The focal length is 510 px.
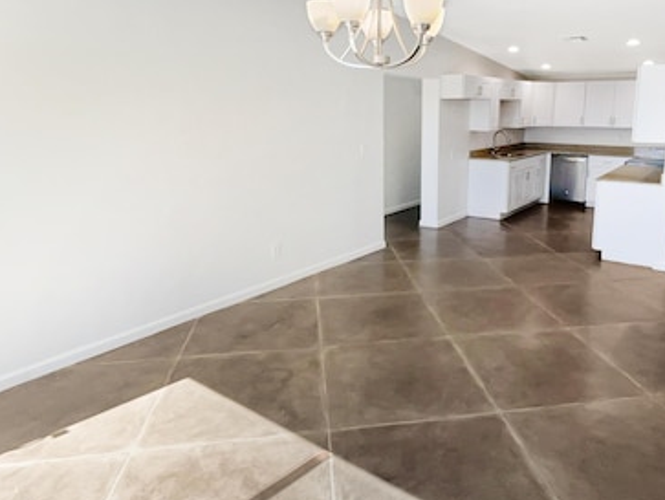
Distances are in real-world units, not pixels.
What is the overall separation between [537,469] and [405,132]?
570 cm

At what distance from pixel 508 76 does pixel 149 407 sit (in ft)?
23.5

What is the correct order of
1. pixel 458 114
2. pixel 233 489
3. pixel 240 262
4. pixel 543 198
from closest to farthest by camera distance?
pixel 233 489 → pixel 240 262 → pixel 458 114 → pixel 543 198

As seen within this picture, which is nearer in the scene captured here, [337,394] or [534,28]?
[337,394]

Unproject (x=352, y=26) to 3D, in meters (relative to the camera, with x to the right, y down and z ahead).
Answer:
(0.09, -0.97, 2.11)

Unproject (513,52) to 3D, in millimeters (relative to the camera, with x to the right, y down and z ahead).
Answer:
(2451, -2672, 6339)

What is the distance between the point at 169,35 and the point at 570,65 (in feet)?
18.9

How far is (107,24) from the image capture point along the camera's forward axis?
3.10 m

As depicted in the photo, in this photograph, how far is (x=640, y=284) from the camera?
430 centimetres

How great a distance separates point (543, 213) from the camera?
7.22 meters

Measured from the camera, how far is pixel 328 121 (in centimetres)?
456

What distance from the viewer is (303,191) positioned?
4.52 m

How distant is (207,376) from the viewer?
3212mm

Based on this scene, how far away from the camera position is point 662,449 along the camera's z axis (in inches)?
90.1

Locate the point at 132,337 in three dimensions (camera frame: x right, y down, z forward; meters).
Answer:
(-1.31, 0.57, 3.67)

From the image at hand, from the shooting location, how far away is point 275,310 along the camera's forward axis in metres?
4.10

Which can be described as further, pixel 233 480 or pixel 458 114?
pixel 458 114

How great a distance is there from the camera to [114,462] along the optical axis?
253 cm

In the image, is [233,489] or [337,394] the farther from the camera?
[337,394]

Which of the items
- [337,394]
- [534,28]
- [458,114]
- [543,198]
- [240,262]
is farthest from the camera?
[543,198]

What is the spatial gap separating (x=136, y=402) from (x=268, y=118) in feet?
7.37

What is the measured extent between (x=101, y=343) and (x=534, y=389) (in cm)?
270

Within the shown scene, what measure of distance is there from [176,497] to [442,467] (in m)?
1.12
